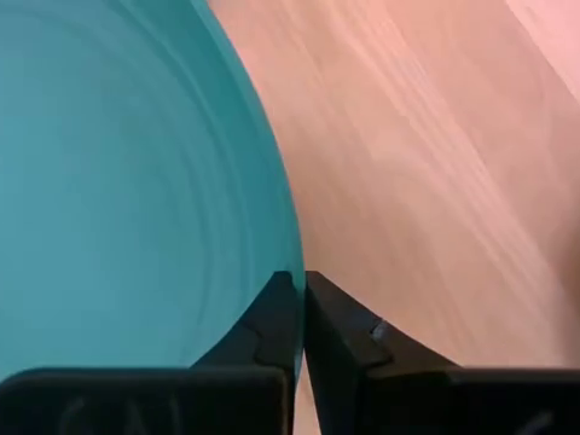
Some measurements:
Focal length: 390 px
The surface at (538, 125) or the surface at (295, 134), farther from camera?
The surface at (295, 134)

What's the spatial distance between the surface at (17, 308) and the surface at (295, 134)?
Roughly 16.7 centimeters

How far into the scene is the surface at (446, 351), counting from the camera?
Roughly 20.8 centimeters

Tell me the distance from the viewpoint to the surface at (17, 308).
Roughly 13.4 centimeters

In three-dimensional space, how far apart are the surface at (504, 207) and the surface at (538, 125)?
Roughly 4.3 centimeters

